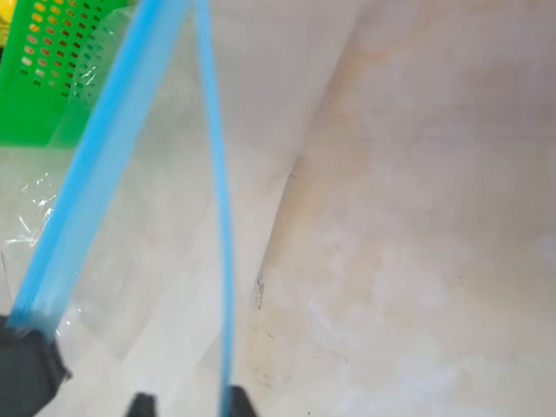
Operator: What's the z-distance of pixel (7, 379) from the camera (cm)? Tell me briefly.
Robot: The depth is 8.8 cm.
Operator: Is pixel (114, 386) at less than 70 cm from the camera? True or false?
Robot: True.
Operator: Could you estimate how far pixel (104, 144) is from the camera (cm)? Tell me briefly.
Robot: It's about 8.5 cm away.
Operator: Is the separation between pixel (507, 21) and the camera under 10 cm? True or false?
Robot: False.
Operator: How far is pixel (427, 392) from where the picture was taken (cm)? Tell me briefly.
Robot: 18.4 cm from the camera.
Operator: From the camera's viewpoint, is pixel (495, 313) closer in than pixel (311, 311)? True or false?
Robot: True.
